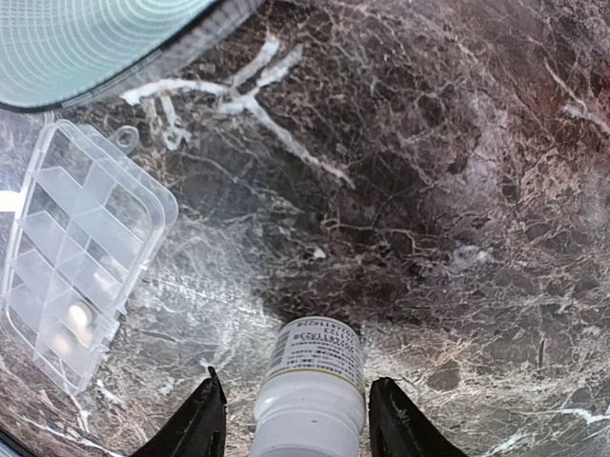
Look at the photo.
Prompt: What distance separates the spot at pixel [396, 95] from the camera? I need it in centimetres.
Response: Maybe 9.7 centimetres.

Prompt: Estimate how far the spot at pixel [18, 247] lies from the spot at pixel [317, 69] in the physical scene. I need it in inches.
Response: ~6.8 inches

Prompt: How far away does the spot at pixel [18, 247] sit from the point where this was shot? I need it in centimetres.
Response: Approximately 13.3 centimetres.

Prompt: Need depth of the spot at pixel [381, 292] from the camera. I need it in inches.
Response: Maybe 4.5 inches.

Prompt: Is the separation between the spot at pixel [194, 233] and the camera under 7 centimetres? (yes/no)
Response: No.

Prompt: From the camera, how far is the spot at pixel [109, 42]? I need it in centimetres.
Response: Around 7.9 centimetres.

